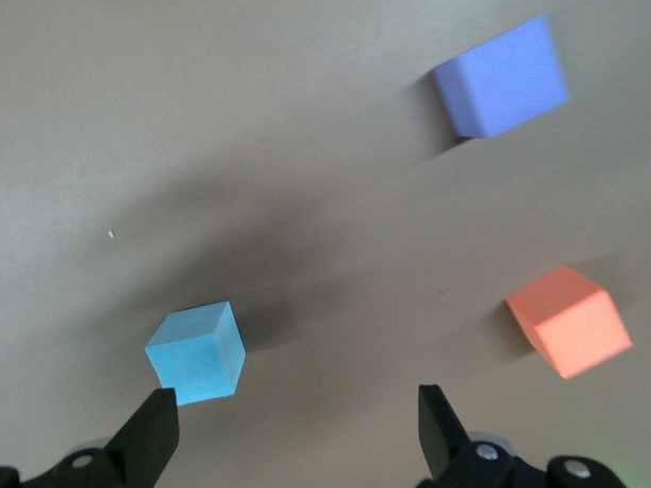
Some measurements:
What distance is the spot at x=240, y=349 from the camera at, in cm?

approx. 38.0 cm

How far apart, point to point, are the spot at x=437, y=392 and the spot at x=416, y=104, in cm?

approx. 25.7 cm

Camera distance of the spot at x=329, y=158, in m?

approx. 0.346 m

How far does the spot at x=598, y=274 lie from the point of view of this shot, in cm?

approx. 38.6 cm

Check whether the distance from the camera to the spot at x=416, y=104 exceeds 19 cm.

yes

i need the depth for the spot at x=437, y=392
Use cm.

approx. 14.0 cm

